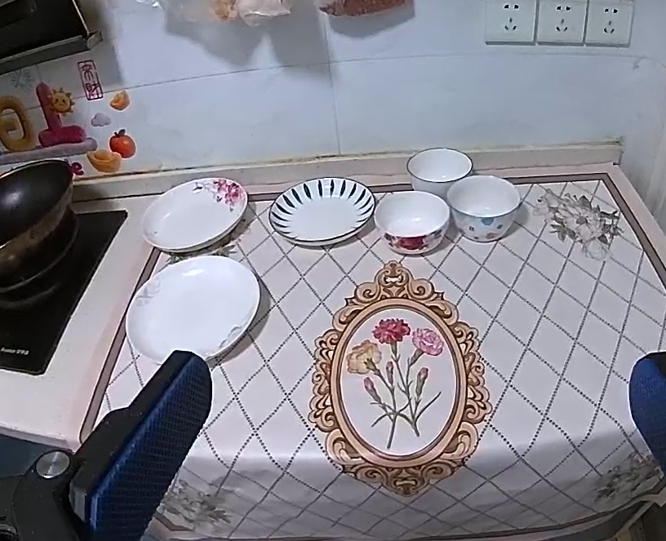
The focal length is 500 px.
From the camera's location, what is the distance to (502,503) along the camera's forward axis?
0.590 metres

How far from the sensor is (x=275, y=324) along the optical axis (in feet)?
2.289

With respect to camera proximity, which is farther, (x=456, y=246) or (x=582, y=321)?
(x=456, y=246)

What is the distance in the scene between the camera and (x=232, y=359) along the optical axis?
0.663m

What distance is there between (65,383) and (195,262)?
0.930 feet

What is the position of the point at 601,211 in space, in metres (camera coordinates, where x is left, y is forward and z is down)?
(-0.455, 0.771, -0.094)

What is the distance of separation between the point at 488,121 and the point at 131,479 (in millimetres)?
873

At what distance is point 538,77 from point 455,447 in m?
0.622

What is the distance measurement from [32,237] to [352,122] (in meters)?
0.588

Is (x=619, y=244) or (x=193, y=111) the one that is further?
(x=193, y=111)

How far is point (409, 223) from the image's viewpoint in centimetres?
79.0

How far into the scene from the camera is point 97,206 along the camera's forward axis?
3.242ft

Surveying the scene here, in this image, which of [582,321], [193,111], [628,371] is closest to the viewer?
[628,371]

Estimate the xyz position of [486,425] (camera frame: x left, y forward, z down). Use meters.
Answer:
(-0.168, 0.538, 0.180)

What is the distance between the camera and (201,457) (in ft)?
1.842

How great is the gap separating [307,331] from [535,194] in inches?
18.36

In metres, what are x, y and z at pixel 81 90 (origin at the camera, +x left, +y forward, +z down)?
(0.504, 0.855, -0.325)

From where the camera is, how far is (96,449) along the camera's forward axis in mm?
86

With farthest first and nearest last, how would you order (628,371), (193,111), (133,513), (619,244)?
1. (193,111)
2. (619,244)
3. (628,371)
4. (133,513)

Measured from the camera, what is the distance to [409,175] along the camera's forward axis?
2.995ft

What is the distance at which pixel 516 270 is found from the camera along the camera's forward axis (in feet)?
2.313

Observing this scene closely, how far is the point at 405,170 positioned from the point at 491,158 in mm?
163

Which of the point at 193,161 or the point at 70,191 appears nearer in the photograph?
the point at 70,191
